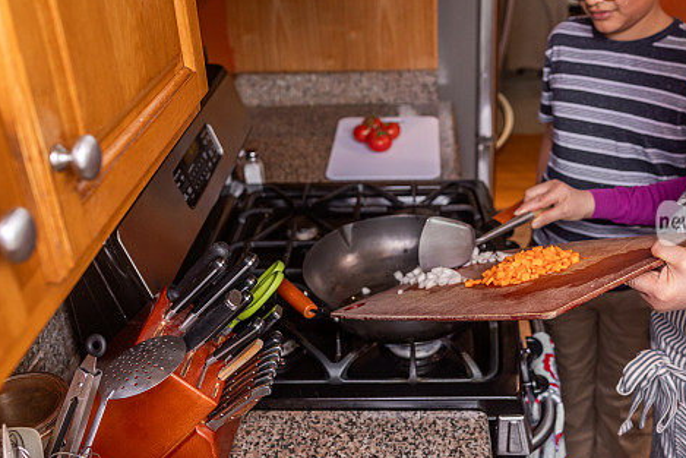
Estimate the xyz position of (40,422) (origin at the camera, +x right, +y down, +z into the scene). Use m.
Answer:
(-0.39, 0.25, 0.99)

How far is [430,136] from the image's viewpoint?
2.34 meters

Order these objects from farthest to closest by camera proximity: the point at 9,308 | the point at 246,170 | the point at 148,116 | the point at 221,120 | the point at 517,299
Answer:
the point at 246,170
the point at 221,120
the point at 517,299
the point at 148,116
the point at 9,308

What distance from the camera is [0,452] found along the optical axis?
0.81m

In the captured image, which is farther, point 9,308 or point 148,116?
point 148,116

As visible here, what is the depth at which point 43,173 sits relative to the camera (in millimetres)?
570

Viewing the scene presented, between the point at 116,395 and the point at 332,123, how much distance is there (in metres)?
1.65

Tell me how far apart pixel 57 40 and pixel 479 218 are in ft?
3.93

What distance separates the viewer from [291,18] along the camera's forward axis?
252 centimetres

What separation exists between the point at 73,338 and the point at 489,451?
70 cm

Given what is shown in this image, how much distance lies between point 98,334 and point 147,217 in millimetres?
217

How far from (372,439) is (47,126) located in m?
0.72

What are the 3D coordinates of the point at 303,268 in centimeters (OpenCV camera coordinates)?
(-7, 8, 141)

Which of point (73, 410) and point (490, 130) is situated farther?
point (490, 130)

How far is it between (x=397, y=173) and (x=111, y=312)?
3.51 feet

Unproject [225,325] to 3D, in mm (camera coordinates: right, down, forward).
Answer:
(-170, 142, 1086)

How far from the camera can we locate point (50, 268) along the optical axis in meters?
0.60

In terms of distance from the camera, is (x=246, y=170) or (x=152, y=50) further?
(x=246, y=170)

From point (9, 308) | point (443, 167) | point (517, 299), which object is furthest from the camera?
point (443, 167)

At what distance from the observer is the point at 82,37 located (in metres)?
0.67

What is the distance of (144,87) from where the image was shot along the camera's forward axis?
2.74 ft

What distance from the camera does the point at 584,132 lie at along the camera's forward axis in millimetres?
1818

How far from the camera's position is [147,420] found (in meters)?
1.02
